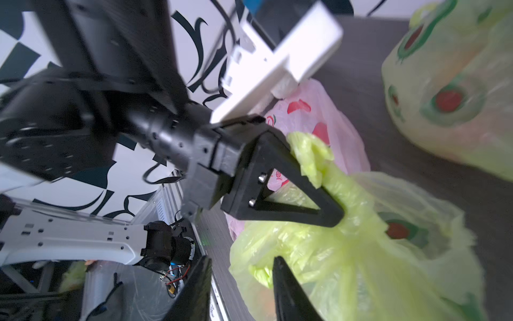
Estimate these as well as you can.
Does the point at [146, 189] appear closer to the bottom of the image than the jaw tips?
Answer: No.
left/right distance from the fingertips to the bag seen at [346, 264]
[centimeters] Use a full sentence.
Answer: The lateral move that lines the hand up with the bag seen at [346, 264] is 7.0 centimetres right.
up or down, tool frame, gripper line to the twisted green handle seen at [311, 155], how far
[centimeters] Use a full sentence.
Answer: In the tool frame, the up-or-down offset from the tool line to the twisted green handle seen at [311, 155] is 4.2 centimetres up.
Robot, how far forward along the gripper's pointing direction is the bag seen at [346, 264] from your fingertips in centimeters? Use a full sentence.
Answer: The approach-axis offset between the TCP and the bag seen at [346, 264] is 2.2 centimetres.
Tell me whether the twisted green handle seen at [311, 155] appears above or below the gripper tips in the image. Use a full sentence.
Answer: The twisted green handle seen at [311, 155] appears above the gripper tips in the image.
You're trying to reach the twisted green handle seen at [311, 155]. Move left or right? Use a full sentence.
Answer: In the photo, the twisted green handle seen at [311, 155] is found to the right of the gripper.
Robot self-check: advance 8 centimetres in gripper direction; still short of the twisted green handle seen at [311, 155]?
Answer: No.
